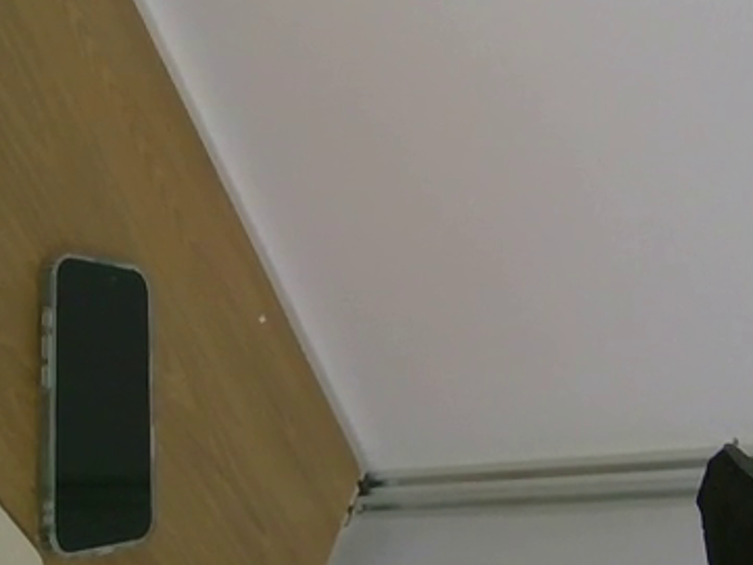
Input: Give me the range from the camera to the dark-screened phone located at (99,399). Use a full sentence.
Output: The camera's distance to the dark-screened phone located at (99,399) comes out to 423 mm.
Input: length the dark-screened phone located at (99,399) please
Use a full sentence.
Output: The span of the dark-screened phone located at (99,399) along its longest direction is 149 mm.
